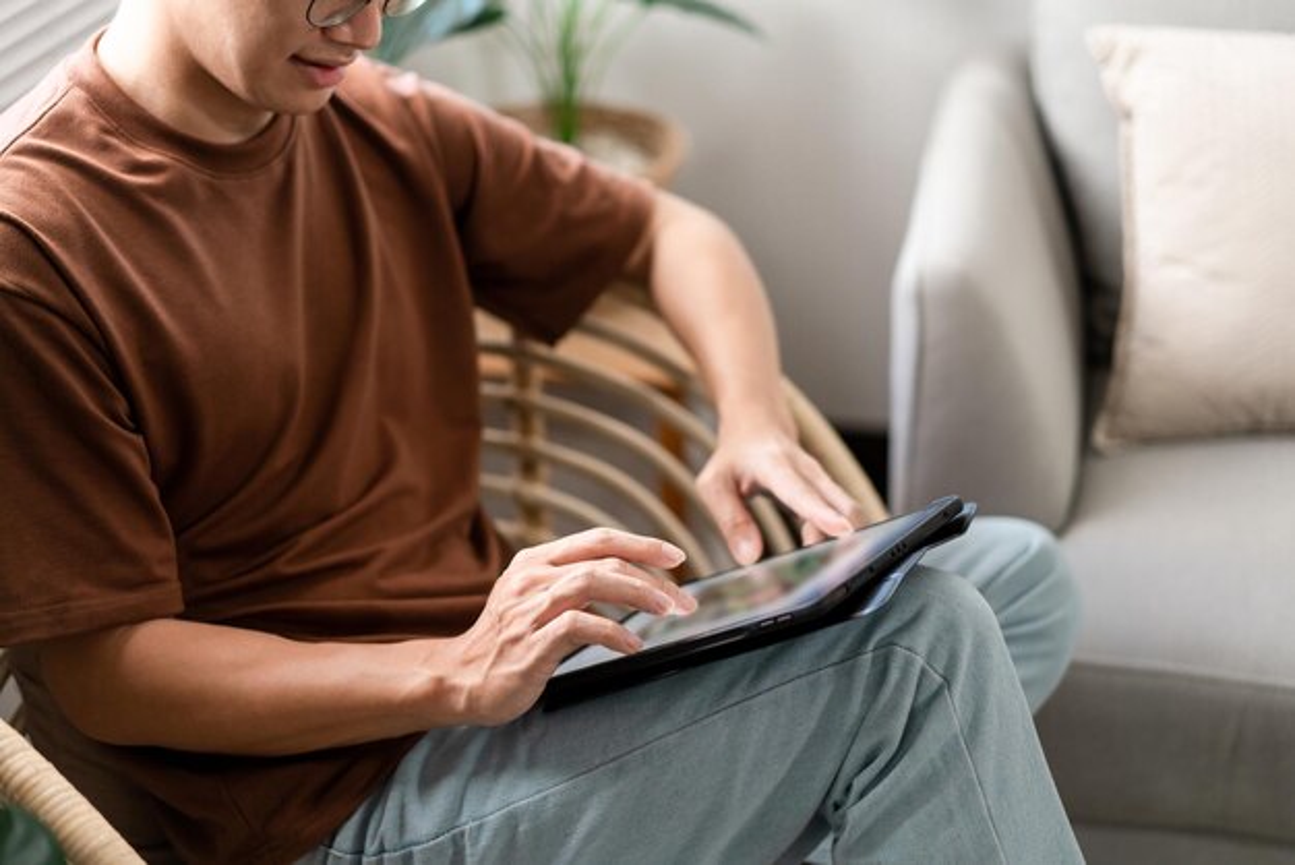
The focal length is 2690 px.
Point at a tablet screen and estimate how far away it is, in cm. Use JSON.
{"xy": [760, 590], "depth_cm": 174.3}
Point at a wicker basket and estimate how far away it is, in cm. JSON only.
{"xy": [621, 129], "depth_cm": 270.8}
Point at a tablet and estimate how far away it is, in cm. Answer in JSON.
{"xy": [762, 601], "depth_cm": 171.4}
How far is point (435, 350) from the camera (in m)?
1.982
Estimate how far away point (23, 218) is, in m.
1.654
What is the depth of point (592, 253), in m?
2.054
